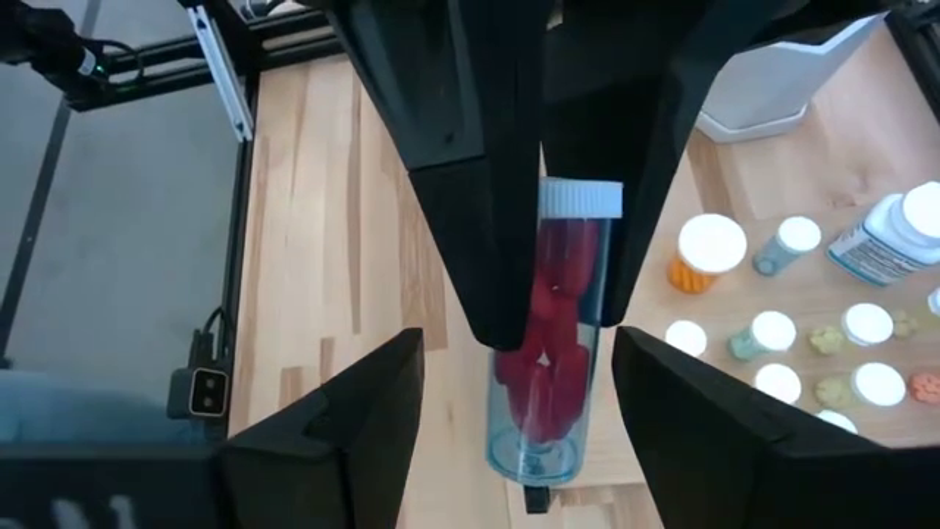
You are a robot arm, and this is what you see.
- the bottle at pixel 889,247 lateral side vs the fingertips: right
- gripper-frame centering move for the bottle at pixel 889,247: right by 278 mm; down by 45 mm
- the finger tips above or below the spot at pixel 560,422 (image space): above
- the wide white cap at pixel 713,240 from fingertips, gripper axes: right by 160 mm; down by 44 mm; forward by 229 mm
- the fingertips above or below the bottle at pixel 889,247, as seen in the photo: below
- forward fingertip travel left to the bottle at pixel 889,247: 216 mm
